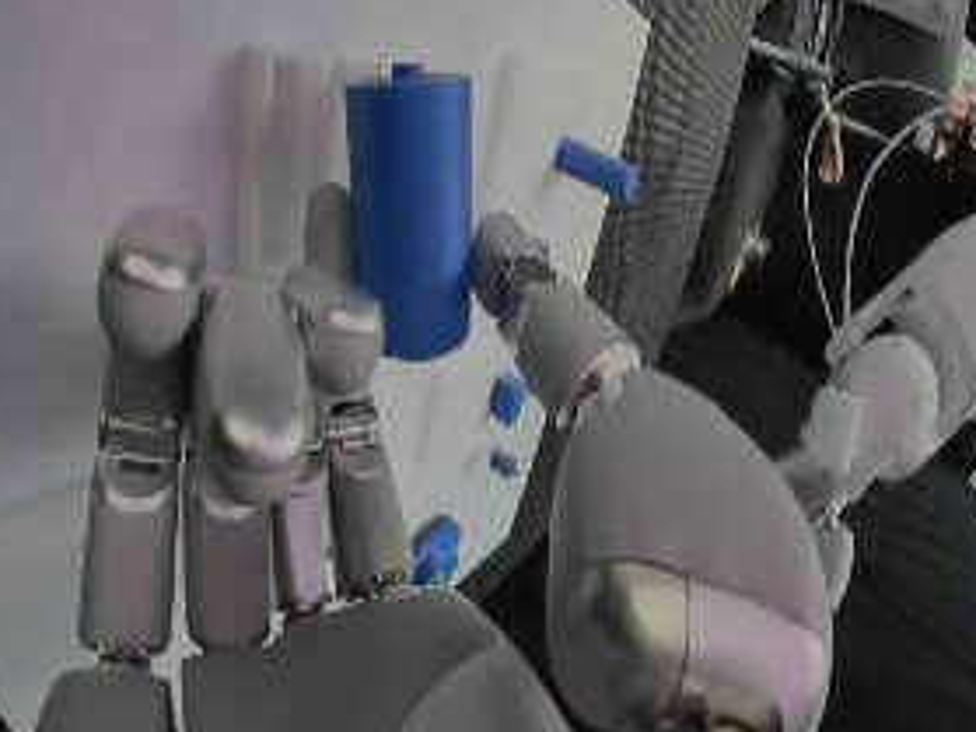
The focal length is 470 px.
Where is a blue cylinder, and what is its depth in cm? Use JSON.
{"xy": [411, 131], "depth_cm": 10.3}
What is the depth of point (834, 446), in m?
0.256
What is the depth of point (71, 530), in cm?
12.2
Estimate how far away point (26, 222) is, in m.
0.089
